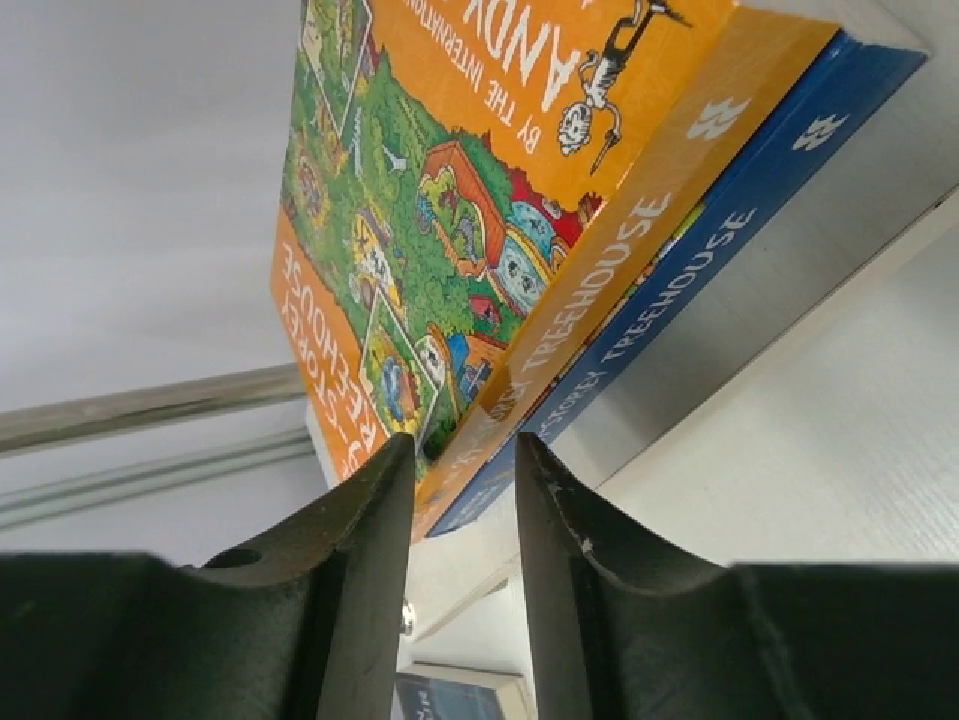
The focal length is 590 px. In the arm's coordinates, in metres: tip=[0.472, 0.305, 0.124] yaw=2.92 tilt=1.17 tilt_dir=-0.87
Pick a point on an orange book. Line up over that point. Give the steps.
Orange book: at (498, 158)
Where the gripper would land: (464, 444)
Offset right in the picture: about 0.028 m
Offset up in the picture: about 0.068 m
Picture right, in the arm's axes = (cos(yaw), sin(yaw)) = (cos(2.92), sin(2.92)) = (-0.976, 0.220)
Picture up, in the arm's axes = (-sin(yaw), cos(yaw)) = (-0.220, -0.976)
Move = offset right * picture right + offset up * picture up = 0.028 * (-0.976, 0.220) + 0.068 * (-0.220, -0.976) = (-0.042, -0.060) m
Target = tip + move = (0.472, 0.305) + (-0.042, -0.060) = (0.430, 0.245) m
Length of the move = sqrt((-0.042)^2 + (-0.060)^2) = 0.073 m
Lined up to begin with (within 0.02 m)? 0.073 >= 0.02, so no
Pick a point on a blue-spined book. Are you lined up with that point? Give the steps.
Blue-spined book: at (854, 75)
Where the gripper would land: (464, 444)
Offset right in the picture: about 0.065 m
Offset up in the picture: about 0.079 m
Picture right, in the arm's axes = (cos(yaw), sin(yaw)) = (cos(2.92), sin(2.92)) = (-0.976, 0.220)
Picture up, in the arm's axes = (-sin(yaw), cos(yaw)) = (-0.220, -0.976)
Move = offset right * picture right + offset up * picture up = 0.065 * (-0.976, 0.220) + 0.079 * (-0.220, -0.976) = (-0.081, -0.063) m
Target = tip + move = (0.472, 0.305) + (-0.081, -0.063) = (0.391, 0.242) m
Length of the move = sqrt((-0.081)^2 + (-0.063)^2) = 0.103 m
Lined up (within 0.02 m)? 0.103 >= 0.02, so no
